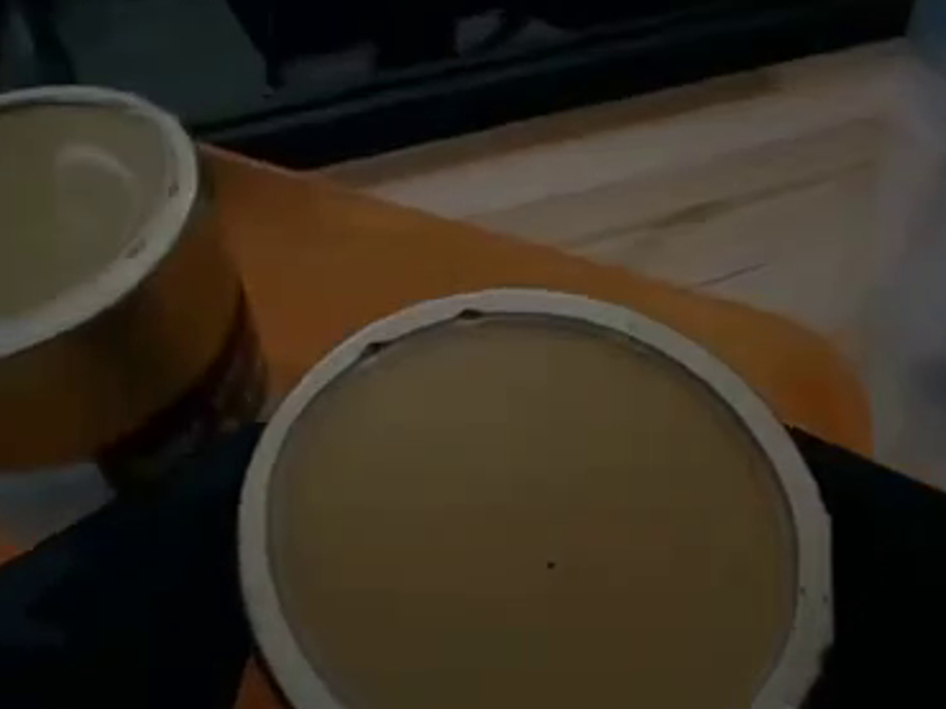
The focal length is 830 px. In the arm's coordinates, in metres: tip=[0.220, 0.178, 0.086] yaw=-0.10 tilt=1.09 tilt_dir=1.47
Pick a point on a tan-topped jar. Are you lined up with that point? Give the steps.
Tan-topped jar: pixel (533, 528)
Going straight down, the gripper lands at: (506, 461)
Error right in the picture: about 0.000 m
Error up in the picture: about -0.020 m
Picture right, in the arm's axes = (cos(yaw), sin(yaw)) = (cos(-0.10), sin(-0.10)) = (0.995, -0.100)
Picture up, in the arm's axes = (-sin(yaw), cos(yaw)) = (0.100, 0.995)
Move = error right * picture right + error up * picture up = 0.000 * (0.995, -0.100) + (-0.020) * (0.100, 0.995) = (-0.002, -0.020) m
New position = tip + move = (0.220, 0.178) + (-0.002, -0.020) = (0.218, 0.158) m
Distance to move = sqrt((-0.002)^2 + (-0.020)^2) = 0.02010 m
Lined up (within 0.02 m)? 0.02010 >= 0.02, so no
